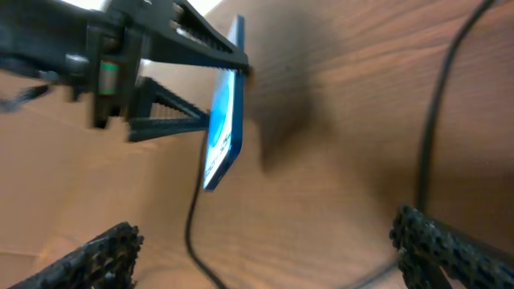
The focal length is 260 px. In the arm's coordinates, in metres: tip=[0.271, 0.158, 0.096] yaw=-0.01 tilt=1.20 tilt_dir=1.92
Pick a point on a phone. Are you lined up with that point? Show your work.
Phone: pixel (226, 123)
Where the gripper would land, going straight down: (368, 277)
Gap right in the image ≈ -0.043 m
Gap up in the image ≈ 0.092 m
Image right, in the arm's axes = (cos(yaw), sin(yaw)) = (cos(-0.01), sin(-0.01)) = (1.000, -0.010)
Image up, in the arm's axes = (-sin(yaw), cos(yaw)) = (0.010, 1.000)
Move = gap right × image right + gap up × image up = -0.043 × (1.000, -0.010) + 0.092 × (0.010, 1.000) = (-0.042, 0.092) m
Target = tip + move = (0.271, 0.158) + (-0.042, 0.092) = (0.229, 0.250) m
Length of the move = √((-0.042)² + 0.092²) = 0.101 m
Lined up (within 0.02 m)? 0.101 ≥ 0.02, so no
